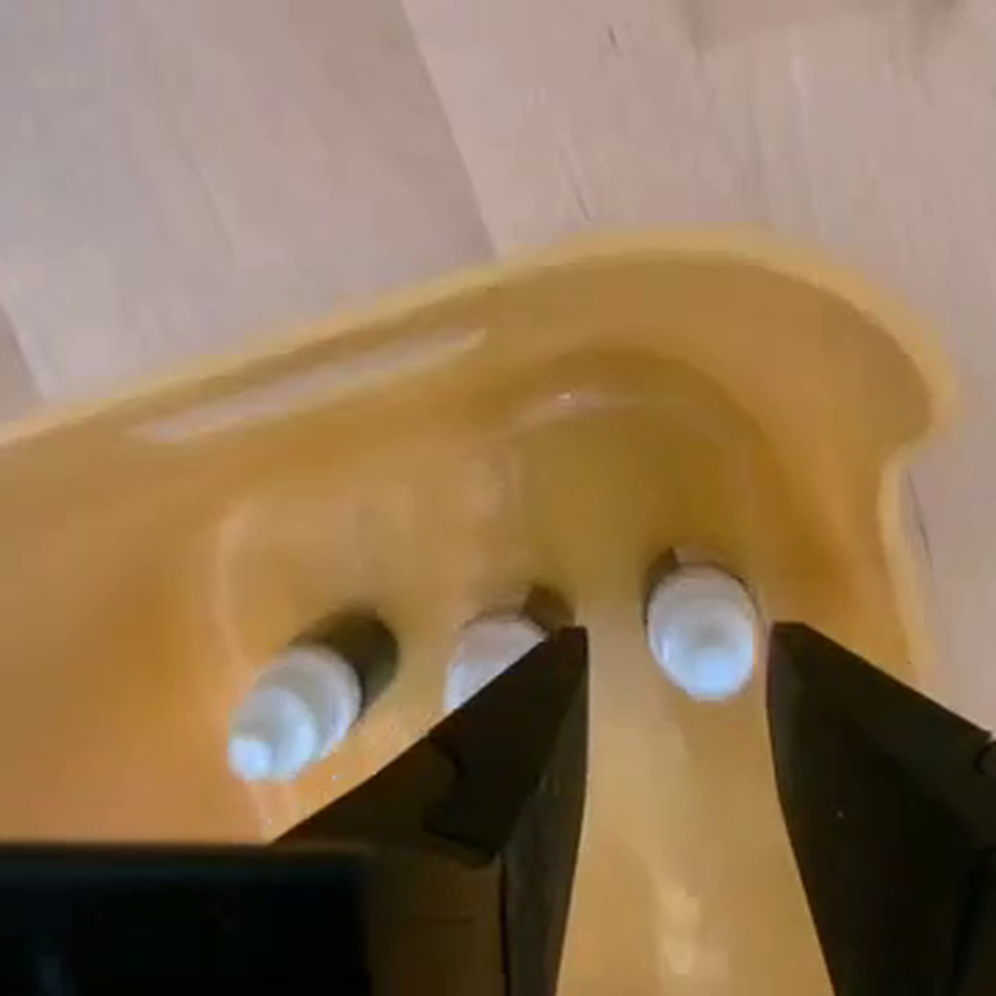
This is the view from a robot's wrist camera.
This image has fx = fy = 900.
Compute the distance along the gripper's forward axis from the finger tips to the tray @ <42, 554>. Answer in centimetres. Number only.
2.6
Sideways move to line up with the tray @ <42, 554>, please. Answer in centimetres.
9.4 to the left
